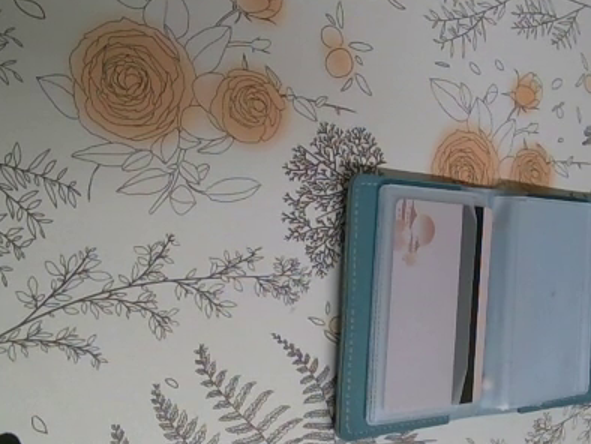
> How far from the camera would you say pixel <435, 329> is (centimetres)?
24.2 centimetres
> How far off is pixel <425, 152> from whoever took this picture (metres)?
0.249 metres
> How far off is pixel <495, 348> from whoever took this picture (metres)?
0.256 metres
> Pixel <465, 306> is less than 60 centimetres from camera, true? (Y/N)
Y
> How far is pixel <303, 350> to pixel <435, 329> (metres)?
0.059 metres
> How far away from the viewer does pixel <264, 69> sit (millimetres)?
214 millimetres
